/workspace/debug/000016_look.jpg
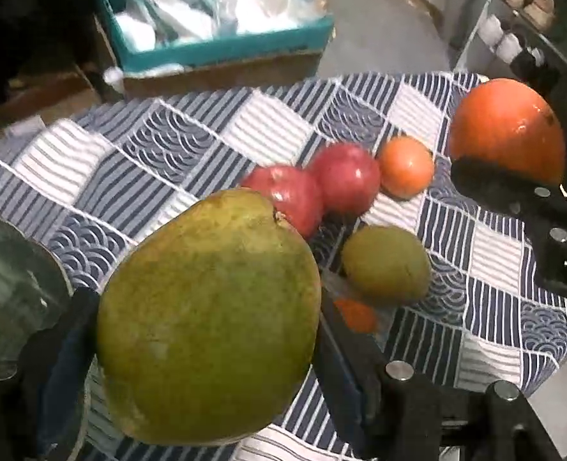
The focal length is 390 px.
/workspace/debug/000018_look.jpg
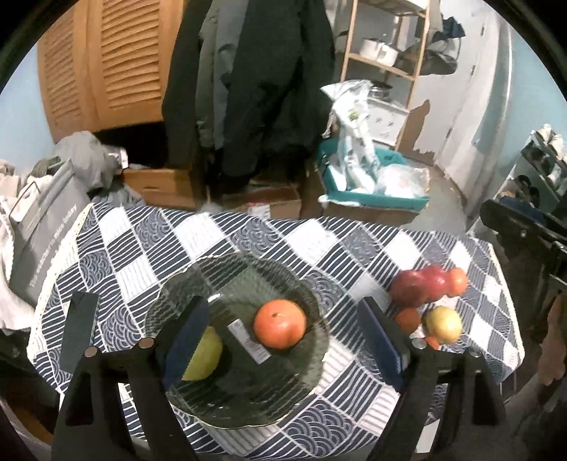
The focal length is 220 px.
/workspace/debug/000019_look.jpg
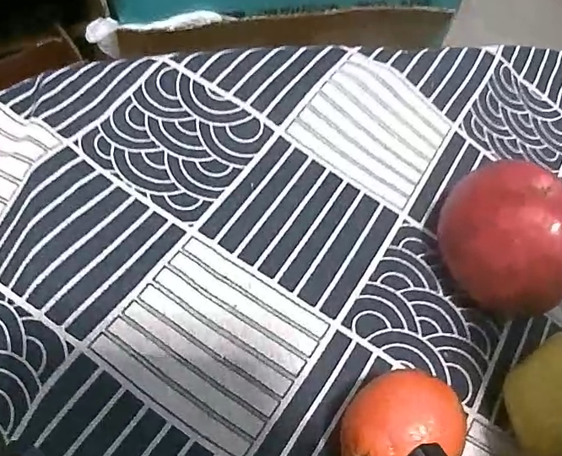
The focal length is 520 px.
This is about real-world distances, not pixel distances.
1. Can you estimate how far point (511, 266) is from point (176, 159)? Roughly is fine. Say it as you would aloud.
sixteen centimetres
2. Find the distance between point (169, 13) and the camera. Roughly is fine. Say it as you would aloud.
thirty-nine centimetres
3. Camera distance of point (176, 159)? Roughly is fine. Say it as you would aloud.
twenty-four centimetres
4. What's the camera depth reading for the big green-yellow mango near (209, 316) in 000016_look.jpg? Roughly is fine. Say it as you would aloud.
eight centimetres
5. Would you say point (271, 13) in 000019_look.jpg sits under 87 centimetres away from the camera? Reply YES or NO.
YES
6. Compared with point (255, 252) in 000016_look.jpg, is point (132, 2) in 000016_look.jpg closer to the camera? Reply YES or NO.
NO
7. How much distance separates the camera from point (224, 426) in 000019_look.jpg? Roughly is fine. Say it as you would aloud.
eighteen centimetres
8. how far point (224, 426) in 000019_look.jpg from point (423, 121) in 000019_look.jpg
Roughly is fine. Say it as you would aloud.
twenty centimetres
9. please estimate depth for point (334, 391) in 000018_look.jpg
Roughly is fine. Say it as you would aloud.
twenty-three centimetres
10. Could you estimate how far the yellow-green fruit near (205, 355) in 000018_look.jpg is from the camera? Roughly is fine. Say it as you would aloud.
twenty centimetres
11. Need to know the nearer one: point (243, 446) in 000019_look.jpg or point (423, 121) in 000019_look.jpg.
point (243, 446) in 000019_look.jpg
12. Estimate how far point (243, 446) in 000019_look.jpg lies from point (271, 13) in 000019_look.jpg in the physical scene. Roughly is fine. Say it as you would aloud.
thirty-six centimetres
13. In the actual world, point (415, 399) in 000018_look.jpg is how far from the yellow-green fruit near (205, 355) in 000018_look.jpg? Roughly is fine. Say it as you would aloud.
twenty-one centimetres
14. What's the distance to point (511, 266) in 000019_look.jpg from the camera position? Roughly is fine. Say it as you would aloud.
twenty centimetres
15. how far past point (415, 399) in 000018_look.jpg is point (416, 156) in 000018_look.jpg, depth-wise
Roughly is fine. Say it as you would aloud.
one hundred fifty-two centimetres
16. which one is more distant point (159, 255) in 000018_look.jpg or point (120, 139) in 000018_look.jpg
point (120, 139) in 000018_look.jpg
